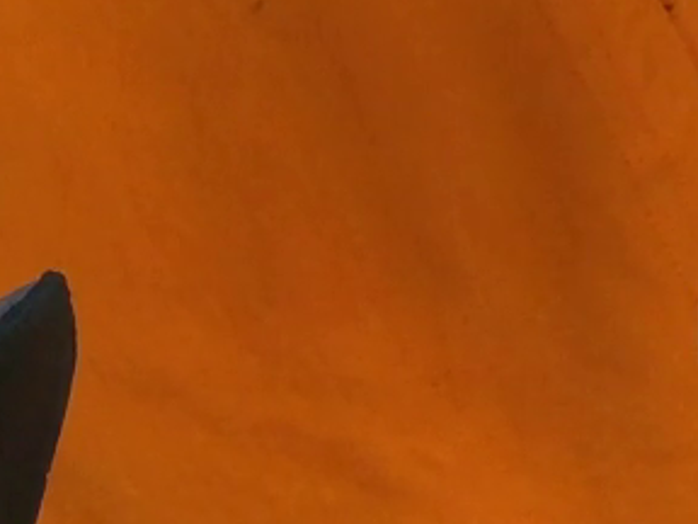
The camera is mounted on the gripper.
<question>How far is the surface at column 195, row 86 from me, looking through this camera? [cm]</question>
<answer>21.9 centimeters.</answer>
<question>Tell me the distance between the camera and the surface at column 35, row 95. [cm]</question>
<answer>22.5 centimeters.</answer>
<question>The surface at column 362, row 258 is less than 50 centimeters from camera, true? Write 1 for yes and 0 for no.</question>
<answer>1</answer>
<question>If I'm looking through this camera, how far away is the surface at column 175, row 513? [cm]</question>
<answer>24.1 centimeters.</answer>
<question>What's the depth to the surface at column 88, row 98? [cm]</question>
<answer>22.4 centimeters.</answer>
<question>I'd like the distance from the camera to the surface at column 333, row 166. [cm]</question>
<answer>21.8 centimeters.</answer>
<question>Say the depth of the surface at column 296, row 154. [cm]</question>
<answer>21.9 centimeters.</answer>
